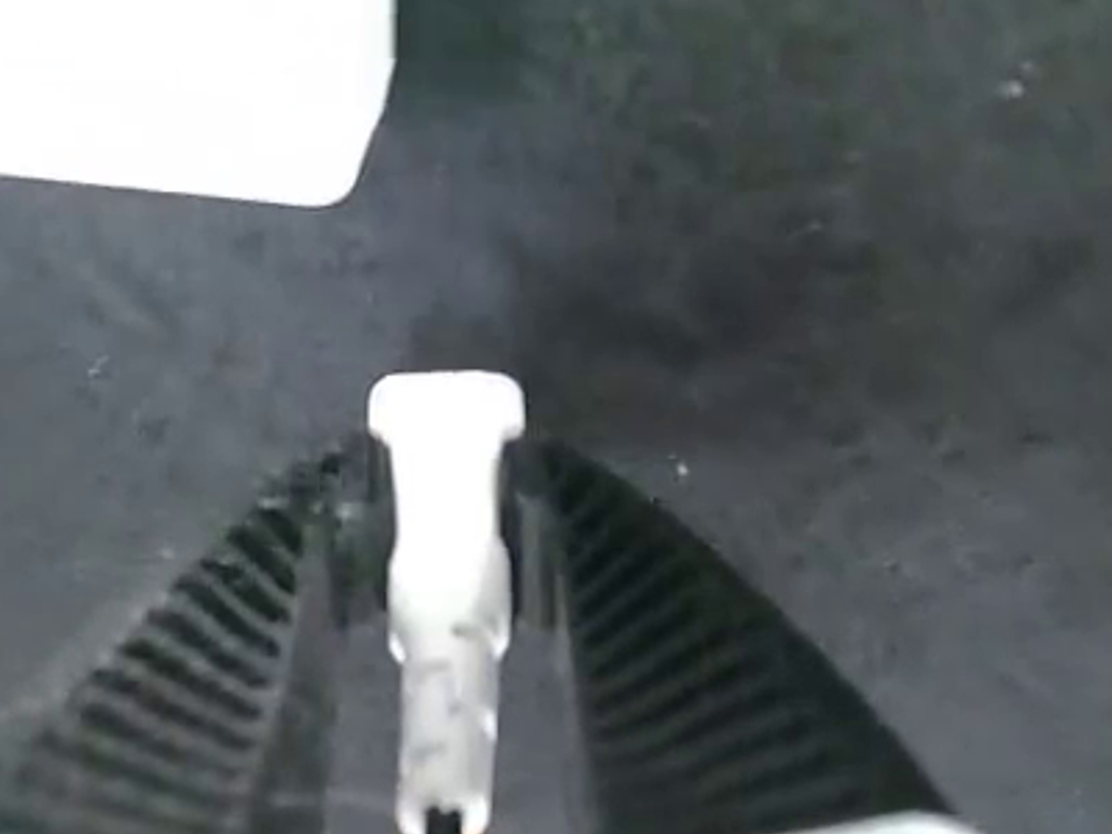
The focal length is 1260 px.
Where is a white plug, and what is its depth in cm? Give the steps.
Position in the image: (443, 423)
Endpoints: (446, 373), (446, 810)
Size in pixels = 810 − 373 = 437 px
True size ≈ 4.3 cm
Distance = focal length × true size / size in pixels = 1260 × 4.3 / 437 = 12.4 cm
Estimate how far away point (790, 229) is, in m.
0.122
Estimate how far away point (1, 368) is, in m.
0.148
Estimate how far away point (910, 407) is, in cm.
13.6
